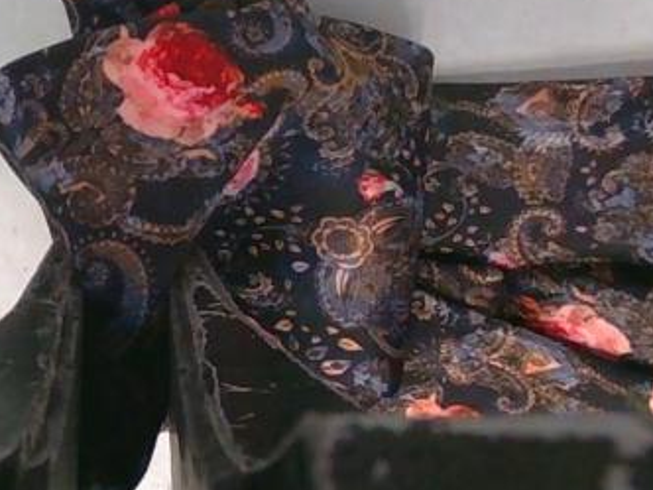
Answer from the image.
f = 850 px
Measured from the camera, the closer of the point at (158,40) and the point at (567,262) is the point at (158,40).
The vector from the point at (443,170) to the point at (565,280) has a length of 3.1 cm.
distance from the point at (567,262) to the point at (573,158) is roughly 1.9 cm
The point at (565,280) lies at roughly 16.7 cm from the camera.
